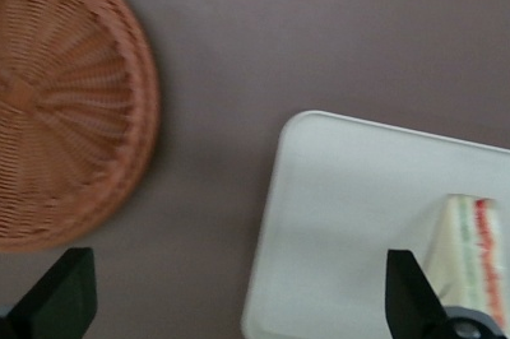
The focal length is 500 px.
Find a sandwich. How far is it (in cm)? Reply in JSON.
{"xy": [476, 263], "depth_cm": 47.0}
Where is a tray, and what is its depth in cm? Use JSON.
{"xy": [353, 231], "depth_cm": 52.2}
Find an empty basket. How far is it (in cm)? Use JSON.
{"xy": [4, 91], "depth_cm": 50.1}
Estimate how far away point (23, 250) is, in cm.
47.1
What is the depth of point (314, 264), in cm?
52.4
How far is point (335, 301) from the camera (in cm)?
52.6
